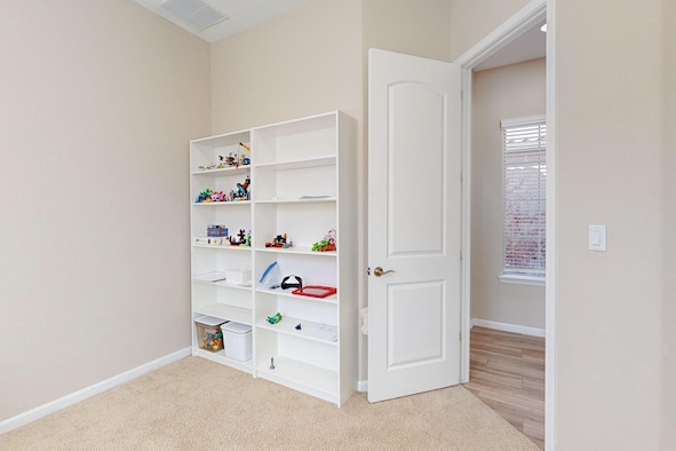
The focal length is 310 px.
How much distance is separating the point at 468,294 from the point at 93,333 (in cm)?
272

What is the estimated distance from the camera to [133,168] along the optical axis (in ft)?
7.94

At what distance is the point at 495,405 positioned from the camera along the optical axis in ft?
6.85

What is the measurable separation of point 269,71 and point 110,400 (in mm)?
2740

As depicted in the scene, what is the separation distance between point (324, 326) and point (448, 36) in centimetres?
242

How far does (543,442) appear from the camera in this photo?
1738mm

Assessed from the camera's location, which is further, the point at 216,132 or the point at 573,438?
the point at 216,132

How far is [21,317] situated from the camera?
1.87m

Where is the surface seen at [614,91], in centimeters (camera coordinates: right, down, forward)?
(113, -55, 127)

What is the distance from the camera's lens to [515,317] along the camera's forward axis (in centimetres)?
334

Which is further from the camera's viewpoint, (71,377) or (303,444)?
(71,377)

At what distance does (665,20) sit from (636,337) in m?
1.16

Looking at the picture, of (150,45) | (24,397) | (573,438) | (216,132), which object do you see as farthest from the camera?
(216,132)

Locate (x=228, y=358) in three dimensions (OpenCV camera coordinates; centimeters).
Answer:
(-92, 111, 263)

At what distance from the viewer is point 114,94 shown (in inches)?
90.5

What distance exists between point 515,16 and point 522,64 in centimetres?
181

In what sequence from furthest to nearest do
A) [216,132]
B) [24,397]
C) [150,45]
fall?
[216,132] > [150,45] > [24,397]

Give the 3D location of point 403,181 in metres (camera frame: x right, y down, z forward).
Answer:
(0.43, -0.30, 2.08)

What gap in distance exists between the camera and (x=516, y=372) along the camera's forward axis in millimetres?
2534

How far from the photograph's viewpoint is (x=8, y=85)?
1796 millimetres

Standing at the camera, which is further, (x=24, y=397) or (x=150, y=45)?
(x=150, y=45)

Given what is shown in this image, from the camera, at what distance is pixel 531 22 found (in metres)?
1.69

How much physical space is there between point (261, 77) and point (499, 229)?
284 centimetres
